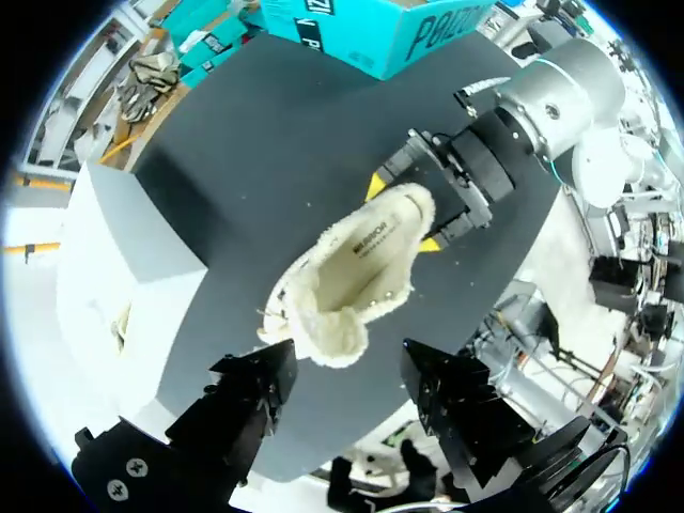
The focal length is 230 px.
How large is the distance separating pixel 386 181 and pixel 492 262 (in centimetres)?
21.8

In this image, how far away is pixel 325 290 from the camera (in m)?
0.282

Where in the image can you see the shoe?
(359,267)

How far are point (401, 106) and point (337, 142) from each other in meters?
0.122

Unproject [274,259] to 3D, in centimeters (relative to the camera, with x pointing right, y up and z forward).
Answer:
(-9.8, 0.5, 28.7)

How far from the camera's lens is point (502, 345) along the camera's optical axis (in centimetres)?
79.3

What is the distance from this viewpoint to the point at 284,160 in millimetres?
277

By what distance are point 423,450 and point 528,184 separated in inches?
70.30

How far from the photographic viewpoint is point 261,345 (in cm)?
29.7

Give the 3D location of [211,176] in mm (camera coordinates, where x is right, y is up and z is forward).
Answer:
(-203, 127, 271)

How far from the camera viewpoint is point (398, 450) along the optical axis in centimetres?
115.9

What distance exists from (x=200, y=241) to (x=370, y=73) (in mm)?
365

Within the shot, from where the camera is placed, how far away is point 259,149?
0.273 meters

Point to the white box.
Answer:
(119, 277)

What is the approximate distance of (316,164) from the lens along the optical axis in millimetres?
281

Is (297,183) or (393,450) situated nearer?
(297,183)

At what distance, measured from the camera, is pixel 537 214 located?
0.309m

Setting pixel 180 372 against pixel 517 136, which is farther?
pixel 180 372

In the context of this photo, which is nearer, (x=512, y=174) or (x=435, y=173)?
(x=512, y=174)
